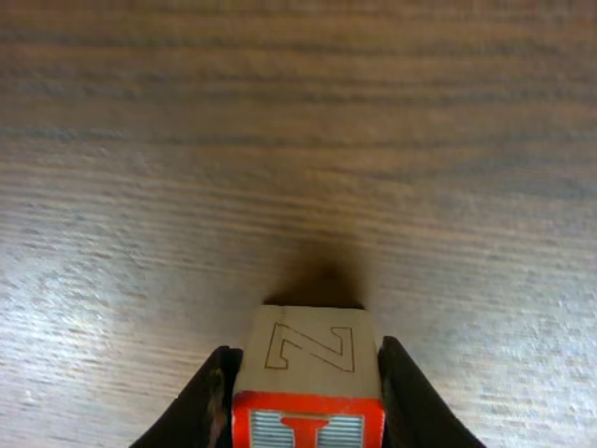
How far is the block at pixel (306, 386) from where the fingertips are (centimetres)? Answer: 1.8 centimetres
